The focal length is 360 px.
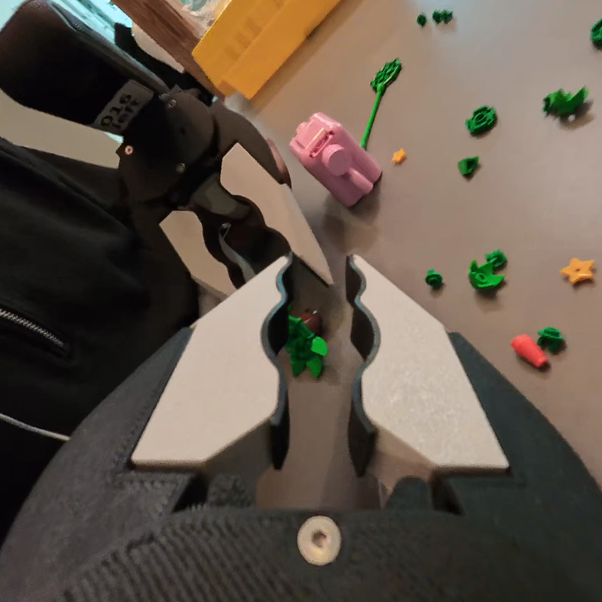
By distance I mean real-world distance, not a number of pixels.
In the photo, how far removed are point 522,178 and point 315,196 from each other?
163 millimetres

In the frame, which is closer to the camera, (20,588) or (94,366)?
(20,588)

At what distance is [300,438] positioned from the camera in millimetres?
193

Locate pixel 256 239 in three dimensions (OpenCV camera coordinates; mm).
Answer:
(-35, -50, 293)

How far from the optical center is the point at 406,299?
104 millimetres

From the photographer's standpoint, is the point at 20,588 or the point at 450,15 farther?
the point at 450,15

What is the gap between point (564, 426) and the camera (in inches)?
4.45

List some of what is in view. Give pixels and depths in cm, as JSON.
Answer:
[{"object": "green stalk", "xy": [378, 101], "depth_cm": 28.4}]

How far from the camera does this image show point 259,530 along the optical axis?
5.2 cm

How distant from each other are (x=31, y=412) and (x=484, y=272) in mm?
276

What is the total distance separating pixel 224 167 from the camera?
0.219 metres

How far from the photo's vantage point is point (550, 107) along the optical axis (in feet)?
0.534

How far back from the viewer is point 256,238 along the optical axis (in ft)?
0.953

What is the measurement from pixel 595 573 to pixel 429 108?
0.256m

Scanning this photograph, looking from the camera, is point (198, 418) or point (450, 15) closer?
point (198, 418)

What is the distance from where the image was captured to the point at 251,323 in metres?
0.097

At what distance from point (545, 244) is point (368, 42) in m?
0.324

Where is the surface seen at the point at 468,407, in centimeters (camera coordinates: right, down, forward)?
(3.4, 2.2, 7.2)
